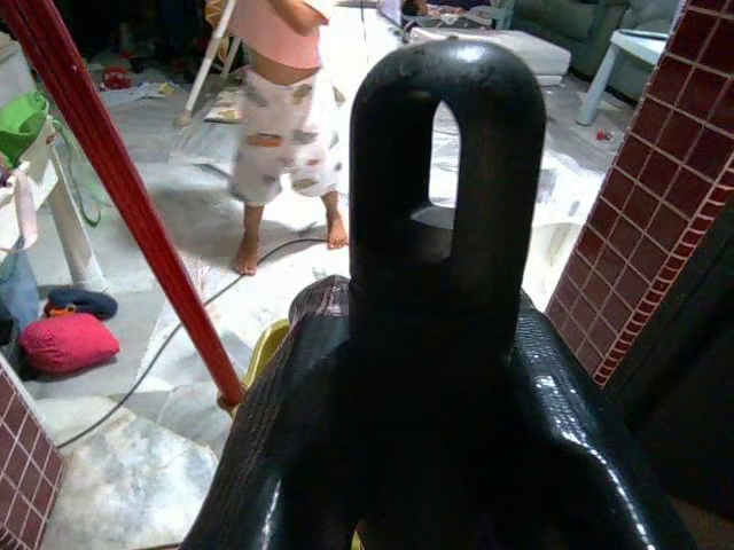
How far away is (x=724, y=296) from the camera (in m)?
0.582

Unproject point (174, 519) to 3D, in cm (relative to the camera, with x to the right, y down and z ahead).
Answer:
(-32.7, 42.6, 78.6)

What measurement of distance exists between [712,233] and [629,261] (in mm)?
112

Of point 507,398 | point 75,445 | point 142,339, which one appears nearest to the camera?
point 507,398

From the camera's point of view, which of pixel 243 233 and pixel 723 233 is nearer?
pixel 723 233

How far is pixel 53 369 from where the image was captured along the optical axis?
0.964m

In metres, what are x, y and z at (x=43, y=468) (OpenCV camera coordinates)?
(-0.538, 0.330, 0.768)

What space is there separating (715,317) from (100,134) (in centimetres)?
71.9

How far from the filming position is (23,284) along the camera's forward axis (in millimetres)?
1029

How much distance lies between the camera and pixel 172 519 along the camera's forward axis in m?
0.786

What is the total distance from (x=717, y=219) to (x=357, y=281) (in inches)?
23.26

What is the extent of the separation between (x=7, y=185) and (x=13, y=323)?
0.333 metres

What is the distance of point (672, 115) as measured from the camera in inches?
21.12

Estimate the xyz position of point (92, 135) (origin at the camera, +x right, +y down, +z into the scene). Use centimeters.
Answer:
(-18.2, -8.9, 30.5)

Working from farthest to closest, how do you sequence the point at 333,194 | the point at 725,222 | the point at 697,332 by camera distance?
the point at 333,194, the point at 697,332, the point at 725,222

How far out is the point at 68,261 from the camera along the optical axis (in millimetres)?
1084

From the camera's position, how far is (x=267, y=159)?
1159 mm

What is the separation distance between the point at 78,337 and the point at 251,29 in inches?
29.74

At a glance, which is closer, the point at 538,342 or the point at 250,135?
the point at 538,342

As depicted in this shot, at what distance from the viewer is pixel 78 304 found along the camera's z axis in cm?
108.4

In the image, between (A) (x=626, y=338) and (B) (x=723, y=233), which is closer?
(B) (x=723, y=233)

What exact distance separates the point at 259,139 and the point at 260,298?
0.399 meters

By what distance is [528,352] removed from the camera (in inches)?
2.54
